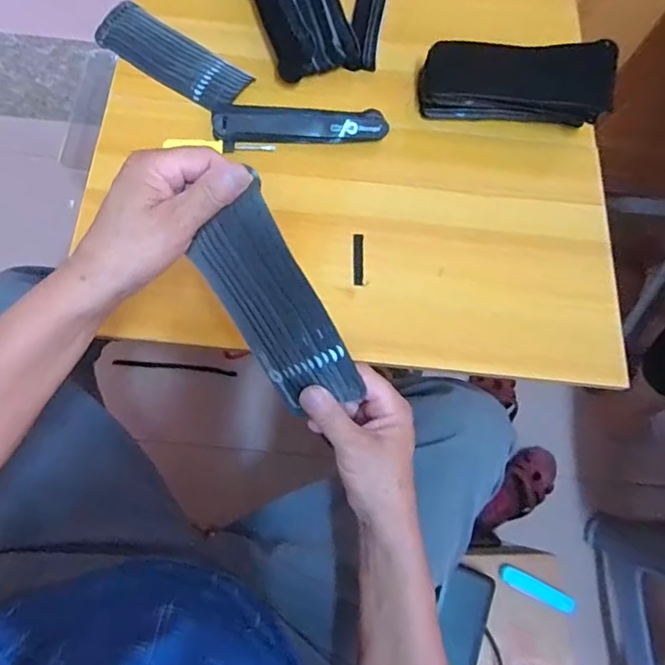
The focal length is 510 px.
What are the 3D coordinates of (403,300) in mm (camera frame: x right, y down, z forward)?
(75, -36, 559)

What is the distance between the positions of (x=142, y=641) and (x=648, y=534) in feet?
2.90

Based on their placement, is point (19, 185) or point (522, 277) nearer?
point (522, 277)

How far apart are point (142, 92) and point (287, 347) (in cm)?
38.8

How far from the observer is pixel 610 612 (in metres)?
0.98

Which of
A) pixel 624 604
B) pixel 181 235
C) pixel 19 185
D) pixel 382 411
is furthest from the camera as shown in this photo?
pixel 19 185

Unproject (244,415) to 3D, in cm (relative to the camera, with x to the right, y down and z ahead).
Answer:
(-16.7, 15.3, 94.6)

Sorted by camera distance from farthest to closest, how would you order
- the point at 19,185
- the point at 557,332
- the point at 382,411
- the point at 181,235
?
the point at 19,185 → the point at 557,332 → the point at 382,411 → the point at 181,235

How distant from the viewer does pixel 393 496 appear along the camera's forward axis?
1.261 feet

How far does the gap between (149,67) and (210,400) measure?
581mm

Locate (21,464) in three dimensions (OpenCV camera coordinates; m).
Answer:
(-0.302, 0.128, 0.469)

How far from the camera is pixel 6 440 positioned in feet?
1.07

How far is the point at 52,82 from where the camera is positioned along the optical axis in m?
1.11

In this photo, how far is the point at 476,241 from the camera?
1.899 feet

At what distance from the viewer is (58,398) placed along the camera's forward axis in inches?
19.44

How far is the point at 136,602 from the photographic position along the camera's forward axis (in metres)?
0.39

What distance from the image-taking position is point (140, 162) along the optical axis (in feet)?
0.99

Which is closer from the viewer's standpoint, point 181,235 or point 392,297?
point 181,235

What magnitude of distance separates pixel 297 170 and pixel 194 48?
0.704ft

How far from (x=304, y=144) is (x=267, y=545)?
0.45 m

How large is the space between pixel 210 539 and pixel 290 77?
548 millimetres

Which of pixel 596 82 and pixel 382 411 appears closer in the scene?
pixel 382 411

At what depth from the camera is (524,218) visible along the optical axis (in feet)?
1.93
